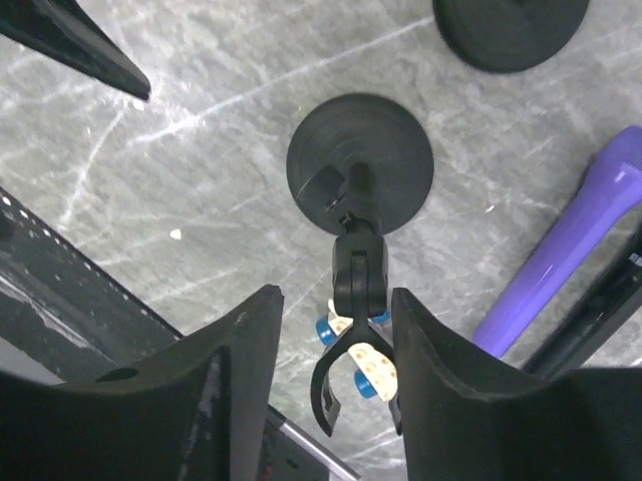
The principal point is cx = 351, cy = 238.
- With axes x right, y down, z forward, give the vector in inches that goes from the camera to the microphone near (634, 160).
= 7.9, -2.2, 12.1
